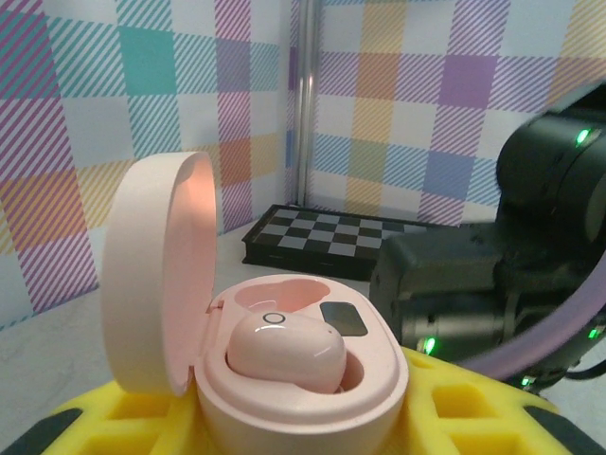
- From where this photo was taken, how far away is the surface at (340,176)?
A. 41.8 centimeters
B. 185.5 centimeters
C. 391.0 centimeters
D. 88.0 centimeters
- D.
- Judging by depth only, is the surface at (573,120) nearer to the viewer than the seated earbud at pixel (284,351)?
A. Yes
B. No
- B.
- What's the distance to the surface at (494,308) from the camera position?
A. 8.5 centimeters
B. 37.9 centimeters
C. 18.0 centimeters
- C.
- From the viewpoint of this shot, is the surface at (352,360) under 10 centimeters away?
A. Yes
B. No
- A.
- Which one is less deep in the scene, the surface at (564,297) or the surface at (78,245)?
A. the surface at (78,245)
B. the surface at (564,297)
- B.
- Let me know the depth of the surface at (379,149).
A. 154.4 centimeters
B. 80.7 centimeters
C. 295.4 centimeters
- B.
